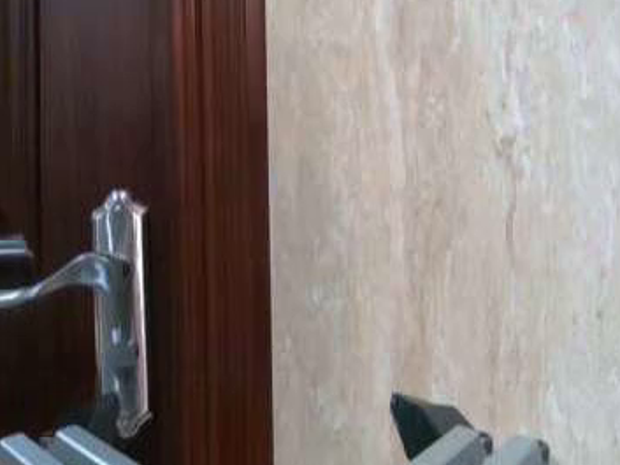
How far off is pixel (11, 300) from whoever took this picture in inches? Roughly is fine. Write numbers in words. Fourteen inches
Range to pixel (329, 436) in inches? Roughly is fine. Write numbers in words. Thirteen inches
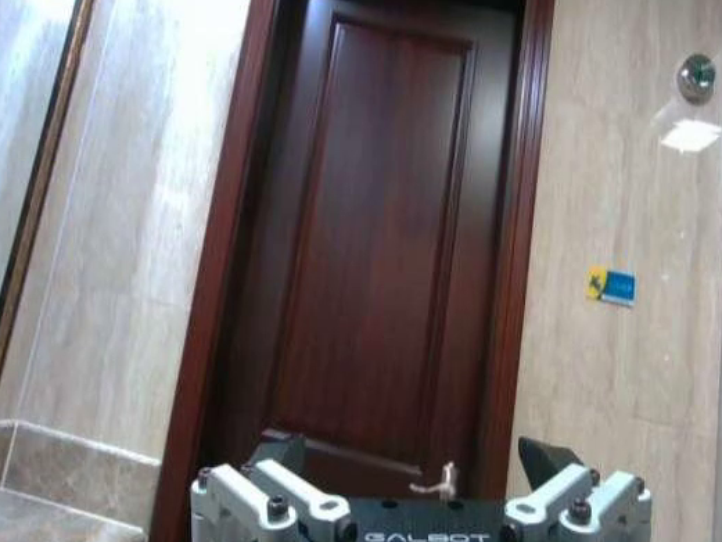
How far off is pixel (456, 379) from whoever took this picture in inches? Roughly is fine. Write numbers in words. Forty-two inches
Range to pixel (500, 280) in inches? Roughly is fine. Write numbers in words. Forty inches
